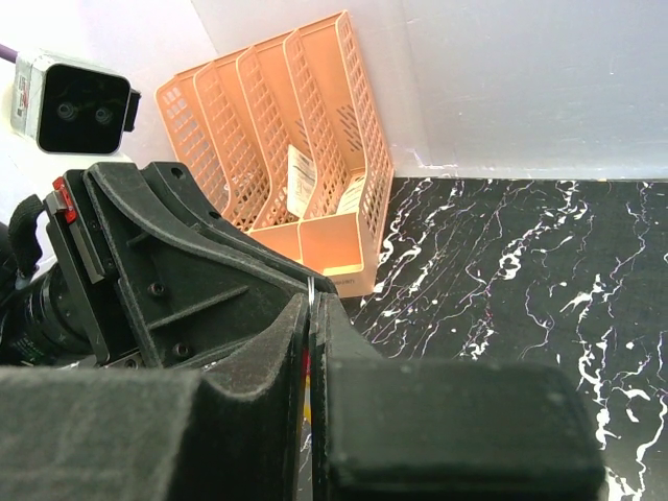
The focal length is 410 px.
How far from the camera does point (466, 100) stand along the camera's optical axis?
0.603m

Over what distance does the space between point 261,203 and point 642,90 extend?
576 millimetres

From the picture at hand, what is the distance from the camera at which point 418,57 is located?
603 millimetres

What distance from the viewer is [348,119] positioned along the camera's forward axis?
0.700m

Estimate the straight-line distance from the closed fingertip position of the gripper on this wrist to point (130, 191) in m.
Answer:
0.098

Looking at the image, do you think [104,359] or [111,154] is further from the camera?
[111,154]

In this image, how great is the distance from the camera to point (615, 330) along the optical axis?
0.373 metres

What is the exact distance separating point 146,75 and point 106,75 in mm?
595

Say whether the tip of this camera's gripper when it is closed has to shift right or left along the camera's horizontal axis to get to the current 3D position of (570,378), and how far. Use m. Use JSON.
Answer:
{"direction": "right", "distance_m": 0.028}

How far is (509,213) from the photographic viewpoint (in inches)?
21.64

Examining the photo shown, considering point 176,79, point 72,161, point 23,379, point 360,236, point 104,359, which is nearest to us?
point 23,379

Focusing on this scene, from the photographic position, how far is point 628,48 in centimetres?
45.7

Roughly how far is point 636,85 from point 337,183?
421mm

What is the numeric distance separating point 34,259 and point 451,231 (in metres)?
0.474

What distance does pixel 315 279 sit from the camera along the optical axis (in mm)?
171

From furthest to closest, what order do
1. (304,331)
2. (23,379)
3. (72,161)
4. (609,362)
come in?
(609,362)
(72,161)
(304,331)
(23,379)

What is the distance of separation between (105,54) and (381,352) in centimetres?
63.4

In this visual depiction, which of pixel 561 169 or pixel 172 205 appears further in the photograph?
pixel 561 169

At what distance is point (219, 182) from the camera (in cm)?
76.5

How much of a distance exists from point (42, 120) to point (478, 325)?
1.312 ft

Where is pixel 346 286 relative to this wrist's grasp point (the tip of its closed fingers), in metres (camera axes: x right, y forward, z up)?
(0.022, 0.374, -0.024)

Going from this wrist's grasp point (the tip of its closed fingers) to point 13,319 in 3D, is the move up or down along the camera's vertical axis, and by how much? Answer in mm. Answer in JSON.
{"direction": "down", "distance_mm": 20}

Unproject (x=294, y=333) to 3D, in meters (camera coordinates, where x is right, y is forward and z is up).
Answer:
(-0.010, 0.103, -0.020)

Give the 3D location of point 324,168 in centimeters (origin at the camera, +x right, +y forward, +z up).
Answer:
(-1.7, 66.3, 13.8)

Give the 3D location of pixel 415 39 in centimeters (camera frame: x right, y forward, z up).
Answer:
(11.7, 58.7, 31.0)

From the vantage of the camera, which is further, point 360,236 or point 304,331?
point 360,236

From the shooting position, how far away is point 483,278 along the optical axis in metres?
0.478
